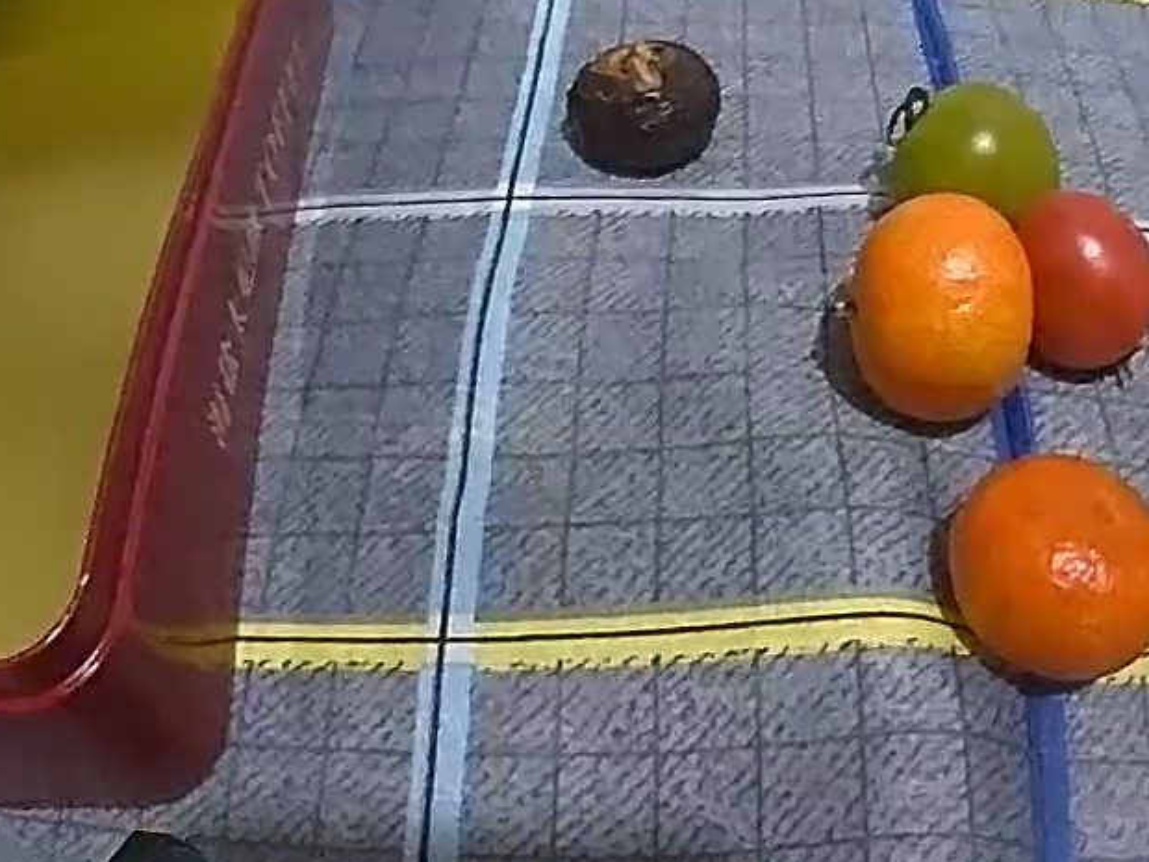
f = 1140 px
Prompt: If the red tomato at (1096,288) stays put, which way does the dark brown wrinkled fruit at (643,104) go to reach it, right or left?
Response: right

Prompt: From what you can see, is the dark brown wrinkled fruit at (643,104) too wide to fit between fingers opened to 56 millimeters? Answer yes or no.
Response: no

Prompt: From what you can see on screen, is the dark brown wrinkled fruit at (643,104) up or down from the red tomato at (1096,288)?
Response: up

